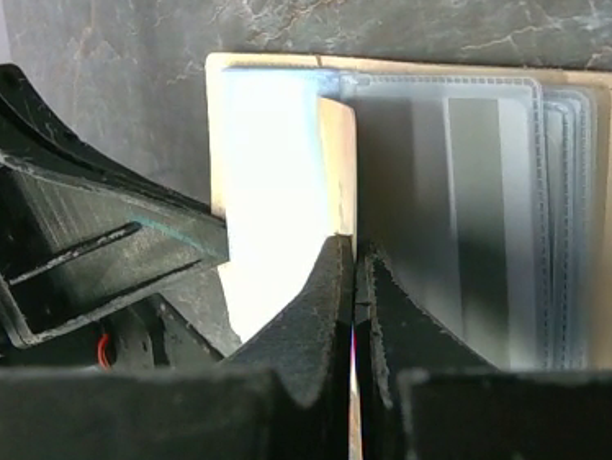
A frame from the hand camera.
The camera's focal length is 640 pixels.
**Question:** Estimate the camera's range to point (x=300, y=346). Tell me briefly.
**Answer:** I'd say 8.9 cm.

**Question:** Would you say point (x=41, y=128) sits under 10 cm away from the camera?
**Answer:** no

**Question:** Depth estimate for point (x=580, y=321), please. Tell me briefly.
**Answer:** It's 11.8 cm away.

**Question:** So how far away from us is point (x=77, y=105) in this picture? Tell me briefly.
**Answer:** 41.6 cm or so.

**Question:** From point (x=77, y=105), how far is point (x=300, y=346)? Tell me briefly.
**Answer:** Approximately 36.9 cm.

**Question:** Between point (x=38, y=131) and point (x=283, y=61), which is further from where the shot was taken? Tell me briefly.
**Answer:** It would be point (x=38, y=131).

